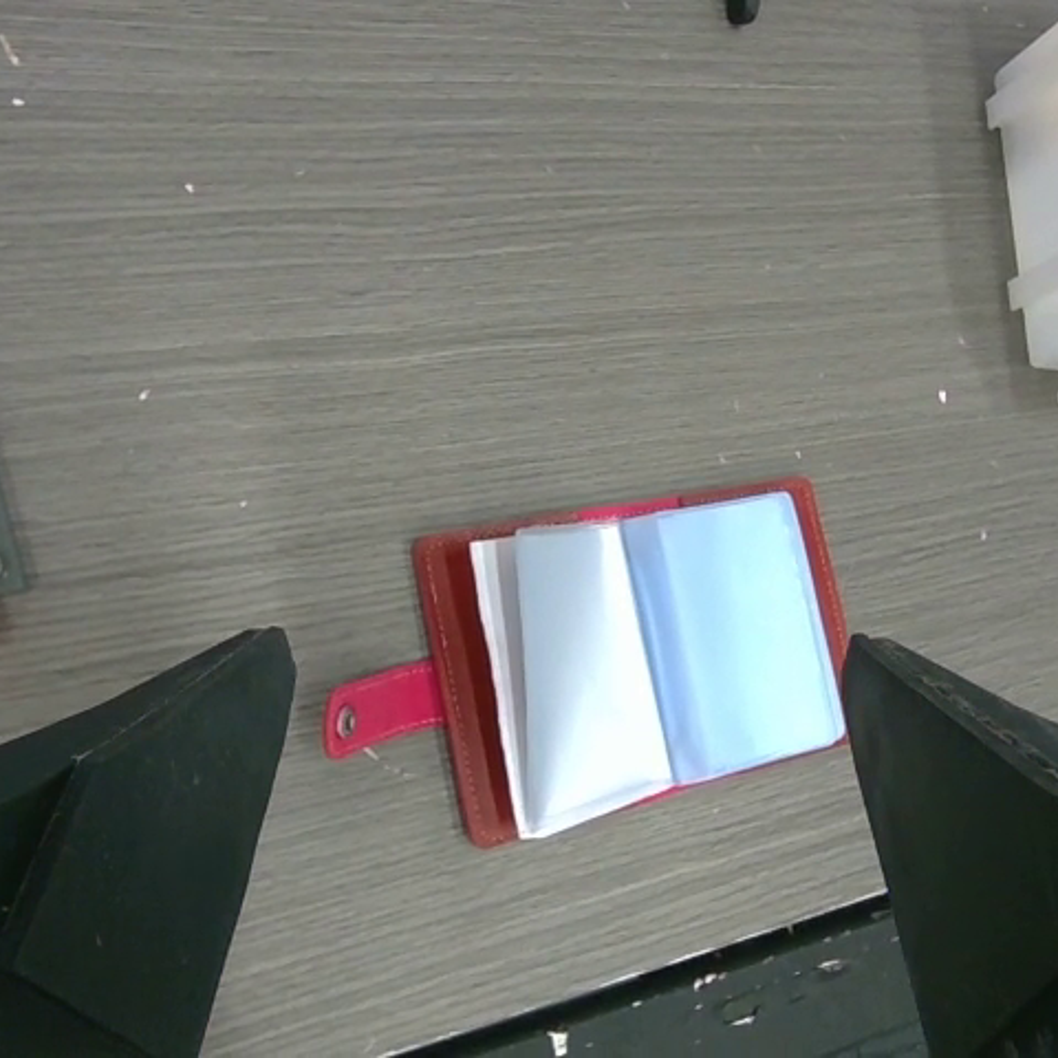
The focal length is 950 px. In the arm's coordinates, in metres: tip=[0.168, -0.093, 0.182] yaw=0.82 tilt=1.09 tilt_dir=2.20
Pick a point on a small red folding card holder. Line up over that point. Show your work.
Small red folding card holder: pixel (435, 693)
Spot straight below the gripper: (389, 681)
Offset right in the picture ≈ 0.015 m
Offset up in the picture ≈ -0.003 m
Picture right, in the arm's axes = (cos(yaw), sin(yaw)) = (cos(0.82), sin(0.82)) = (0.682, 0.731)
Picture up, in the arm's axes = (-sin(yaw), cos(yaw)) = (-0.731, 0.682)
Move = offset right · picture right + offset up · picture up = 0.015 · (0.682, 0.731) + (-0.003) · (-0.731, 0.682) = (0.012, 0.009) m
New position = tip + move = (0.168, -0.093) + (0.012, 0.009) = (0.180, -0.084) m
Distance to move = √(0.012² + 0.009²) = 0.015 m
Lined up before the move (within 0.02 m)? 0.015 < 0.02, so yes
